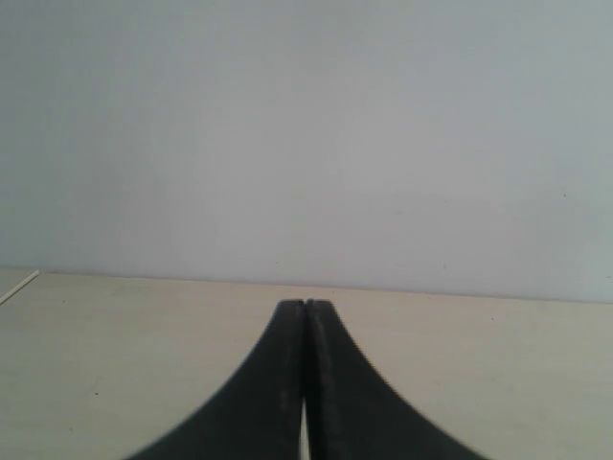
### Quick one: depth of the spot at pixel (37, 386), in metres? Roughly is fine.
Around 0.47 metres.

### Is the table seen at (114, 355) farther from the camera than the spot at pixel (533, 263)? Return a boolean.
False

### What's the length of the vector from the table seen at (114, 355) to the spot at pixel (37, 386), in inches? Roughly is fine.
Around 3 inches.

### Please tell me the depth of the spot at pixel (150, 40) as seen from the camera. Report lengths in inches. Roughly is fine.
Around 23 inches.

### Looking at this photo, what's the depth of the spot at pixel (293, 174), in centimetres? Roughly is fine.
Around 65 centimetres.

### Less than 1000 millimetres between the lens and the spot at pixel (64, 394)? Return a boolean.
True

